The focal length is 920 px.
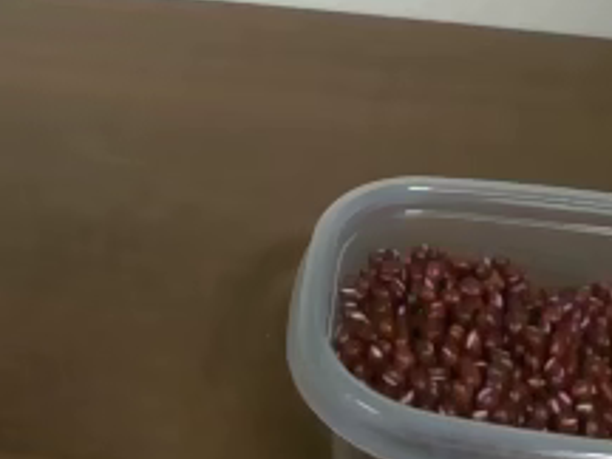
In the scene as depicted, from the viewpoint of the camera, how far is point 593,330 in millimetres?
299

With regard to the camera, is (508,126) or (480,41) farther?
(480,41)

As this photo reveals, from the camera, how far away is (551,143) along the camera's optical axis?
488 millimetres

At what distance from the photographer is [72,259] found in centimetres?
38.9

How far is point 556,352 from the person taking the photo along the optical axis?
28.6 centimetres

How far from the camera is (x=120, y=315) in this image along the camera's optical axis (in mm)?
363

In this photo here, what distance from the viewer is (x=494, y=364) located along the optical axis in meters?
0.28

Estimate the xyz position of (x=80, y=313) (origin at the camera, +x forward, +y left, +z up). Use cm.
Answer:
(36.4, 8.6, -3.1)

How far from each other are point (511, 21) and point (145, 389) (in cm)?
38.4

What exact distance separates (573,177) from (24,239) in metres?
0.26

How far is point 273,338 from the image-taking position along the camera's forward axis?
0.36m

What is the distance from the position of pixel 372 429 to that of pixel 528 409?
0.06 meters

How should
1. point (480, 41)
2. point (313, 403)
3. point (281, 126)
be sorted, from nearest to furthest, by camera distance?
1. point (313, 403)
2. point (281, 126)
3. point (480, 41)

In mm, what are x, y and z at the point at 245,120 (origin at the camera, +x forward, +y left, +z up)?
(490, 32, 59)

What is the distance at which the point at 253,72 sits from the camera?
533mm

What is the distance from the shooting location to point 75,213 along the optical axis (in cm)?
41.4

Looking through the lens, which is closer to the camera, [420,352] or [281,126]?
[420,352]

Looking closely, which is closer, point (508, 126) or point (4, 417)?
point (4, 417)

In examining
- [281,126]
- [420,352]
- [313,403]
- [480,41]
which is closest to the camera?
[313,403]

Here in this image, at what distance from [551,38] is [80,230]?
34.9 cm

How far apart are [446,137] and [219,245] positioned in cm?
15.1

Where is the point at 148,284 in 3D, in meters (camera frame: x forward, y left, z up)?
(0.380, 0.063, -0.021)

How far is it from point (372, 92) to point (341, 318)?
0.26 meters
